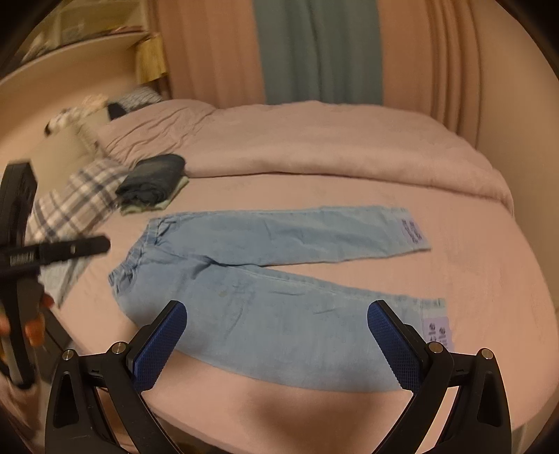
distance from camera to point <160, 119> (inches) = 35.5
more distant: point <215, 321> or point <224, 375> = point <215, 321>
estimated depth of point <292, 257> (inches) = 15.7
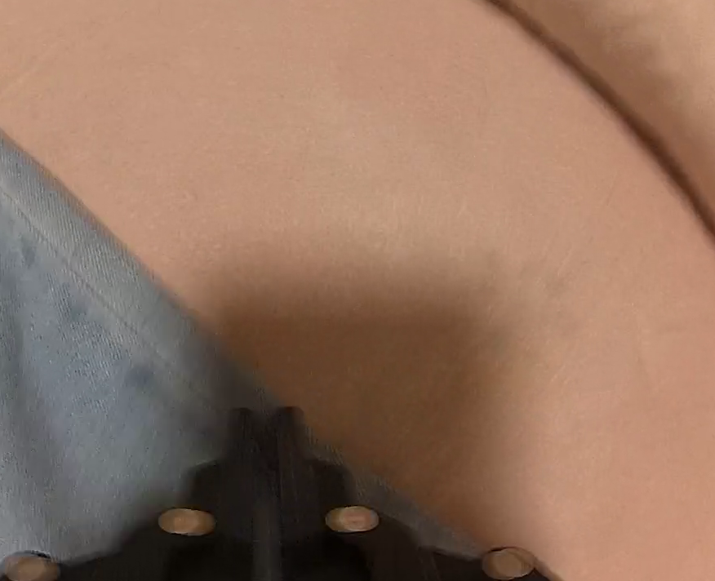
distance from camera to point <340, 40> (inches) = 6.5
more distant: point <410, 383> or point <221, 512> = point <410, 383>
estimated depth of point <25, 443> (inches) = 3.8
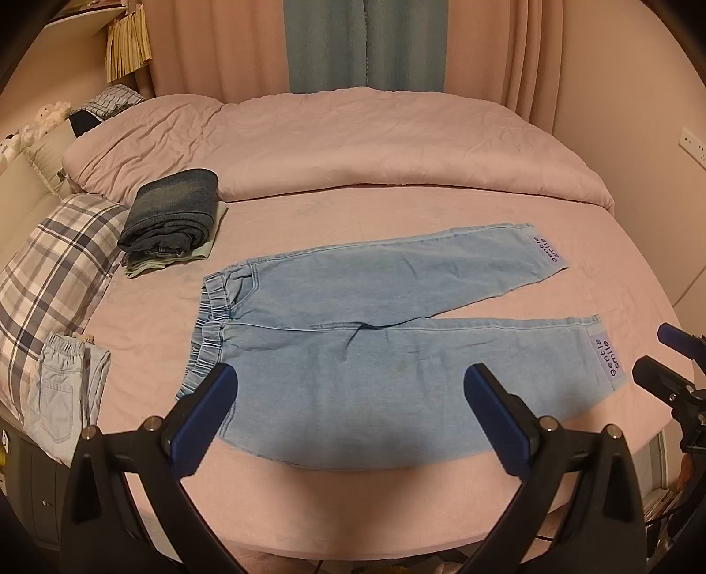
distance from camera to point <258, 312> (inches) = 14.7
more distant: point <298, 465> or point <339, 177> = point <339, 177>
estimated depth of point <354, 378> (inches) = 12.5
